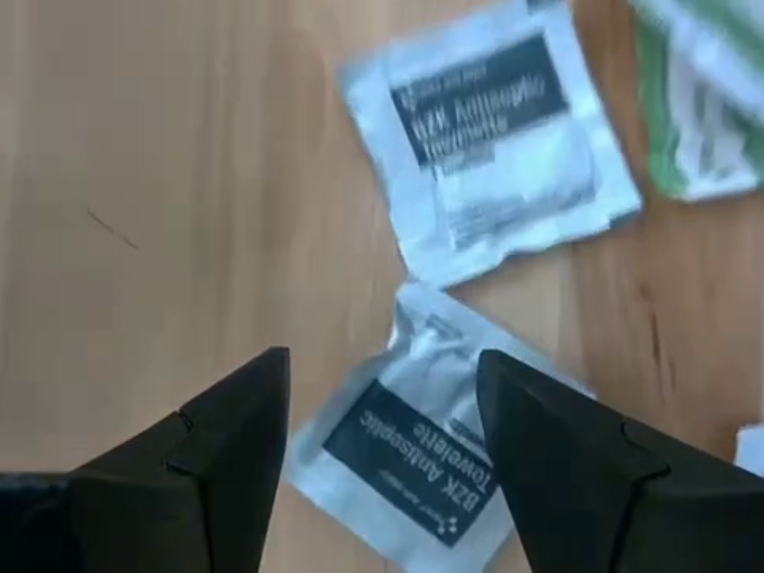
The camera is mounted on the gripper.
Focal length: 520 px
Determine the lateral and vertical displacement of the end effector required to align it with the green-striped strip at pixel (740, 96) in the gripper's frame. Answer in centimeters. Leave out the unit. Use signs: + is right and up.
+7.6, +5.7

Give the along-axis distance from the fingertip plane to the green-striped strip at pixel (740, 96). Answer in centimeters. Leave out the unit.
2.3

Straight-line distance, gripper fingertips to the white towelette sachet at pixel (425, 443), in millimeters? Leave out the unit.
17

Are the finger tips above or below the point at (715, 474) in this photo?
above

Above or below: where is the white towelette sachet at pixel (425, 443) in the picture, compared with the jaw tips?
below

